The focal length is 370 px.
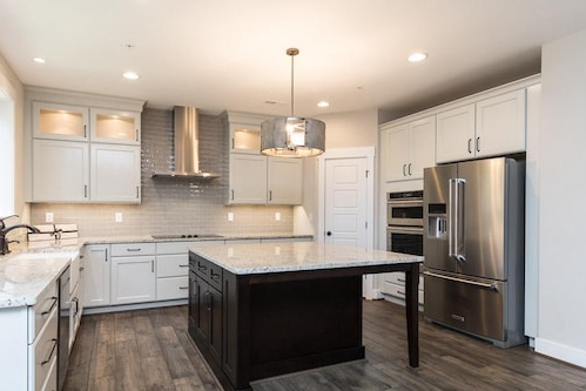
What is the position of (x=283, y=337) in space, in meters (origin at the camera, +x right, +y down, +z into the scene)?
(-0.07, 1.06, 2.68)

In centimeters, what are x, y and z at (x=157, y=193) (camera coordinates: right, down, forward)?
(-186, -3, 493)

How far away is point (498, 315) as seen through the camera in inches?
131

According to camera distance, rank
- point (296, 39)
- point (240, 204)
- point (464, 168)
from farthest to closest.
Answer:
point (240, 204)
point (464, 168)
point (296, 39)

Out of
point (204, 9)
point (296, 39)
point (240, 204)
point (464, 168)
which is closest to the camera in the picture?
point (204, 9)

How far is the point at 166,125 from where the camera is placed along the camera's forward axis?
16.5 ft

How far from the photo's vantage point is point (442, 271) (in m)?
3.82

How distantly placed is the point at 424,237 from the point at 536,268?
102 centimetres

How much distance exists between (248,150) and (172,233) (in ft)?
5.16

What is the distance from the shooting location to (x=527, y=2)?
263cm

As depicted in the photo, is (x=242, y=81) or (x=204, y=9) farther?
(x=242, y=81)

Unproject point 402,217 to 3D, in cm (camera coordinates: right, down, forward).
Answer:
(135, 29, 466)

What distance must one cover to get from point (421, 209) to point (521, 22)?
6.88 feet

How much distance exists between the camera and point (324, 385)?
252 centimetres

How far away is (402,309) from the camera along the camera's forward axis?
14.9 feet

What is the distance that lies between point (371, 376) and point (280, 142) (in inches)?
72.9

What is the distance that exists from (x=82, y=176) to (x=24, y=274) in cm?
260

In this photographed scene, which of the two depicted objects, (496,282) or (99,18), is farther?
(496,282)

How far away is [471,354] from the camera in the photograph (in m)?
3.16

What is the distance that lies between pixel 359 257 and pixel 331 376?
899 millimetres

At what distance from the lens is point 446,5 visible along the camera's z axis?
103 inches

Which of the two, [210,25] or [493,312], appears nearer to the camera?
[210,25]

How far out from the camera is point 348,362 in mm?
2896
